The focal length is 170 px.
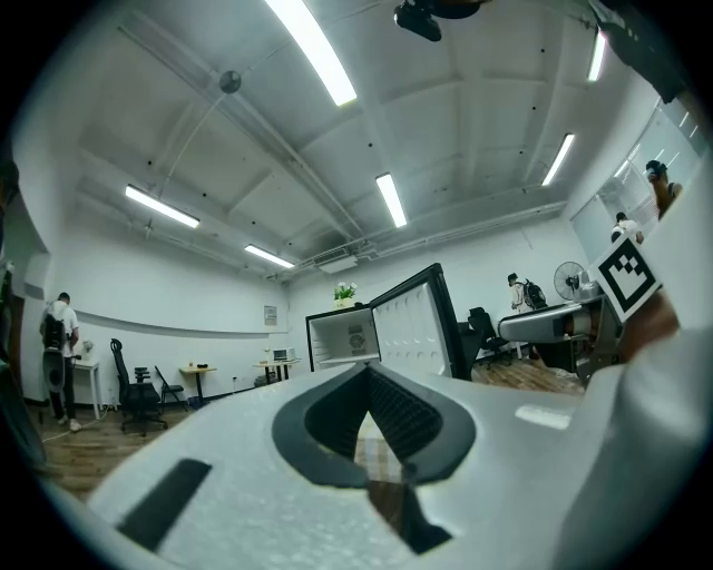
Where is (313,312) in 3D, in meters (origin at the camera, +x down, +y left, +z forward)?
(0.831, 1.312, 4.675)

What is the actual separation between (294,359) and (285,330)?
1812 mm

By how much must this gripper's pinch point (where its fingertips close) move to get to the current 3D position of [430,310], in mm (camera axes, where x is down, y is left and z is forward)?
(19, -184, 321)

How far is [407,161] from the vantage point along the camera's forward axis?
249.2 cm

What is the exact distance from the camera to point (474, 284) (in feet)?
10.860

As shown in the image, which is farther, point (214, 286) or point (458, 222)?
point (458, 222)

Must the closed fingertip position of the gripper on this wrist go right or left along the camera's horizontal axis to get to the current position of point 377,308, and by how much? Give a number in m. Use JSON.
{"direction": "right", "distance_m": 0.068}

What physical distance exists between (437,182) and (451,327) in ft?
12.071

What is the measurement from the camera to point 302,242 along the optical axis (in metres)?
3.939

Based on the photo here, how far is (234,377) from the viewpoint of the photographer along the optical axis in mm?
2932

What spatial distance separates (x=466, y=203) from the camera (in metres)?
2.745

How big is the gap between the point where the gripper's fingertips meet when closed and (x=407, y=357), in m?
0.501

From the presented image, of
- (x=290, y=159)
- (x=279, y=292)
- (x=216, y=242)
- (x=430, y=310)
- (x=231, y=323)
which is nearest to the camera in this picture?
(x=430, y=310)

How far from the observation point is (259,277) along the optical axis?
431.0 centimetres

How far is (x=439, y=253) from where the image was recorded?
3.712 metres

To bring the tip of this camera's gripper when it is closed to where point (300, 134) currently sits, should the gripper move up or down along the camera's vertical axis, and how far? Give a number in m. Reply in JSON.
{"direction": "up", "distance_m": 2.039}

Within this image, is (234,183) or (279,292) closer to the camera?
(234,183)

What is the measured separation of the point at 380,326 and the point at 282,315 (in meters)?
4.883

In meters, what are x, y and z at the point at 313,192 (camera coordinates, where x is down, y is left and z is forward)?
(-1.560, 0.781, 2.606)

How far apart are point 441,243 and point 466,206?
116.1 cm

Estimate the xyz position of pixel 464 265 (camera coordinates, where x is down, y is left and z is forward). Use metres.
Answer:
(-0.406, -2.376, 3.458)

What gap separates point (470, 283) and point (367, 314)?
344.9cm

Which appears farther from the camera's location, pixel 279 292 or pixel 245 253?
pixel 279 292

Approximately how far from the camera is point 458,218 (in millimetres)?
3660

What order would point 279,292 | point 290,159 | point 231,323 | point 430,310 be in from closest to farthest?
point 430,310 < point 290,159 < point 231,323 < point 279,292

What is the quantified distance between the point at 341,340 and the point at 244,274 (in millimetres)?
4085

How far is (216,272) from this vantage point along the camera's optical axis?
314.3 centimetres
